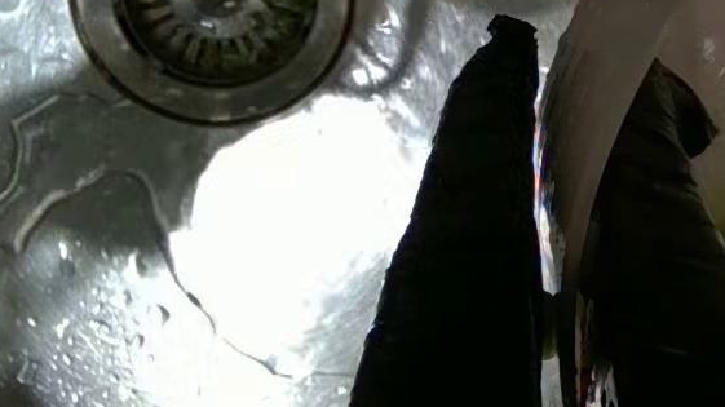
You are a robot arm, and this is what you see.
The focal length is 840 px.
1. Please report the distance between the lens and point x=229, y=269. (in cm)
40.9 centimeters or so.
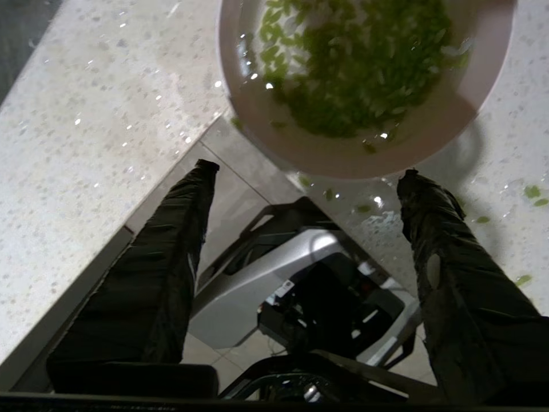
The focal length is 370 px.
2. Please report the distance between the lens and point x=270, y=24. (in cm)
19.2 centimeters or so.
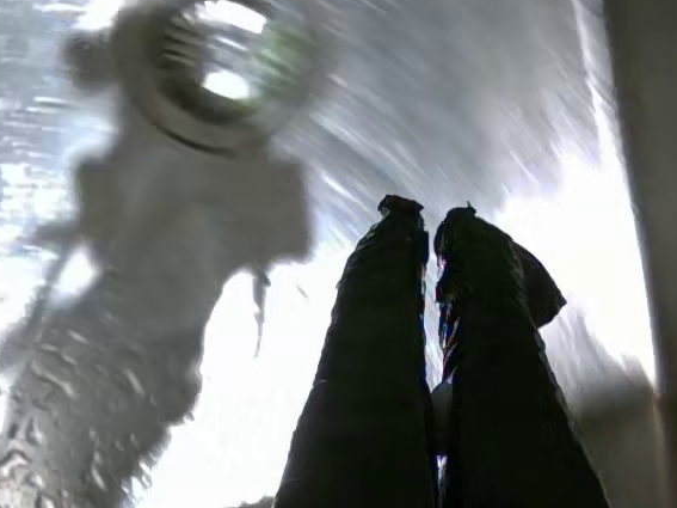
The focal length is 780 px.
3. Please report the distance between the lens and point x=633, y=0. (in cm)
45.7 centimeters or so.
